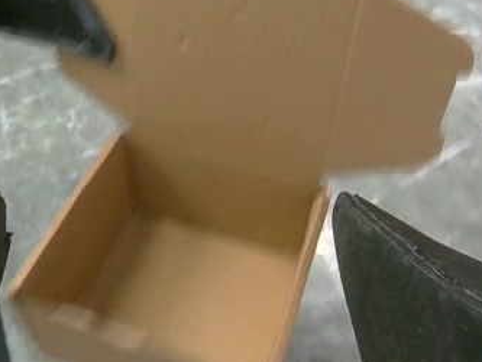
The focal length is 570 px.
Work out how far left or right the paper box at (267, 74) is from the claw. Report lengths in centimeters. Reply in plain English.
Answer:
It comes to 3.8cm to the right.
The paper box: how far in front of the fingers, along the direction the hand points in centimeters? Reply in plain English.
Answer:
Close to 9.7cm.
